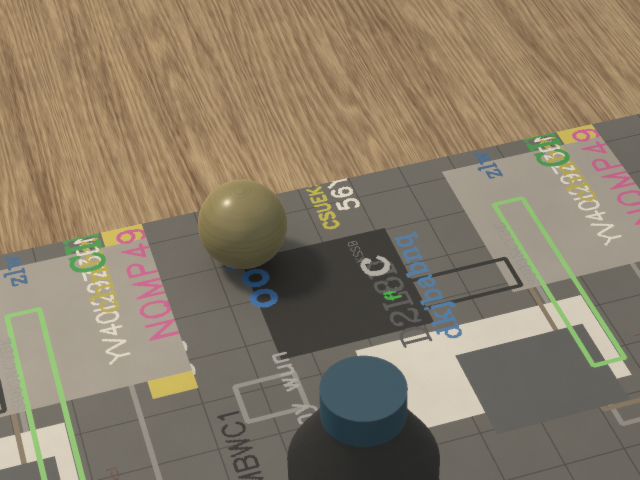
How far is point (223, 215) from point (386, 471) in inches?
8.67

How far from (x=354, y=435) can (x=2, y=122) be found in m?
1.596

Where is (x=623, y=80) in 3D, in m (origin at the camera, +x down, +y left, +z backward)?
(-0.219, -0.417, -2.063)

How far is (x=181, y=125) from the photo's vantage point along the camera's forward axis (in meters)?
2.009

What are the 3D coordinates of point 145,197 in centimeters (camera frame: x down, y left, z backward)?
(-5.4, 22.1, -190.1)

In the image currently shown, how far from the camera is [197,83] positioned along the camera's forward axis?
81.79 inches

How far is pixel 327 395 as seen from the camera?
507 mm

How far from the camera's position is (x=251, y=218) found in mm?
699

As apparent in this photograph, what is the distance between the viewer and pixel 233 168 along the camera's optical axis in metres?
1.940

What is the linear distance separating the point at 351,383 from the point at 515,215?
265 millimetres

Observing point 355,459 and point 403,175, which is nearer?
point 355,459

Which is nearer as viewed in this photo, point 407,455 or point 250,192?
point 407,455

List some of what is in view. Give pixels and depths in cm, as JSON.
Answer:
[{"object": "ball", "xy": [242, 224], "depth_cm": 69.9}]

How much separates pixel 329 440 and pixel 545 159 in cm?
31.5

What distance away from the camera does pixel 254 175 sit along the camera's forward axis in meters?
1.929

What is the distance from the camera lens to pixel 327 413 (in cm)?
50.5

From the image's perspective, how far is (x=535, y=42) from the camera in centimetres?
213.3

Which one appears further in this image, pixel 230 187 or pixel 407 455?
pixel 230 187
